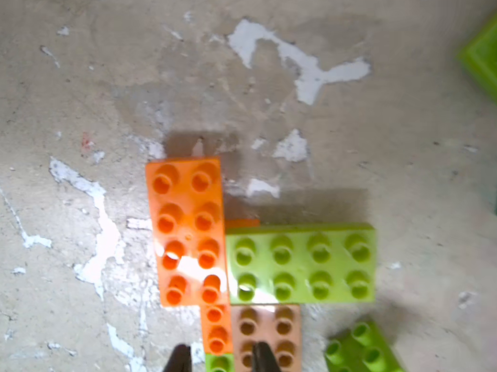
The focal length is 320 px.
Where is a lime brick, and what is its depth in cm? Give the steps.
Location: (312, 262)
Endpoints: (300, 225), (301, 303)
Span in pixels = √((301 − 300)² + (303 − 225)²) = 78 px
Physical span ≈ 3.3 cm
Distance from the camera = focal length × physical span ÷ span in pixels = 320 × 3.3 ÷ 78 = 13.5 cm
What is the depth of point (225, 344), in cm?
15.7
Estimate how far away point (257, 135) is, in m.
0.15
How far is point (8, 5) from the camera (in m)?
0.14
